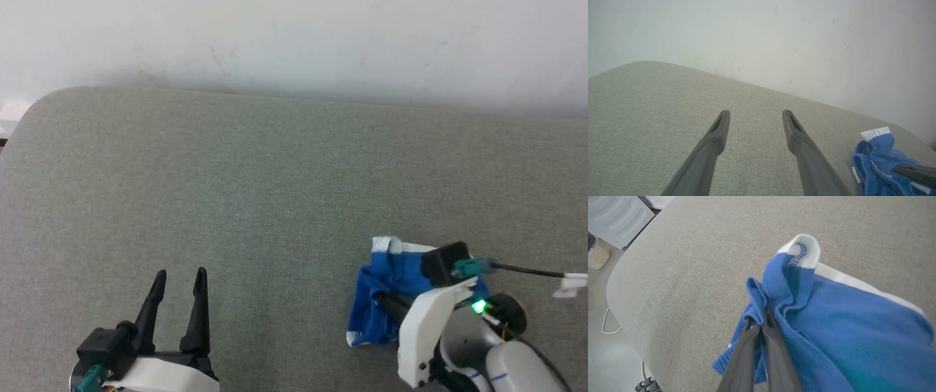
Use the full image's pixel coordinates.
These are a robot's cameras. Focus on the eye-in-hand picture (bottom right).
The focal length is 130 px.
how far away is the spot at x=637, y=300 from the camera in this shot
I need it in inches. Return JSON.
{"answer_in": 9.9}

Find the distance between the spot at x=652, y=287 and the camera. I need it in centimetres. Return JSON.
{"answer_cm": 24.7}

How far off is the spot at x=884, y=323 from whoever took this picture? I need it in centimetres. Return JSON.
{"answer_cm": 12.0}

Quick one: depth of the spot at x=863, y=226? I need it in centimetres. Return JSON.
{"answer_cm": 18.0}

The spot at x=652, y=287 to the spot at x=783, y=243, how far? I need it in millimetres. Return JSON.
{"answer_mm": 248}

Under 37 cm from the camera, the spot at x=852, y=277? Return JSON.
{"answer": true}

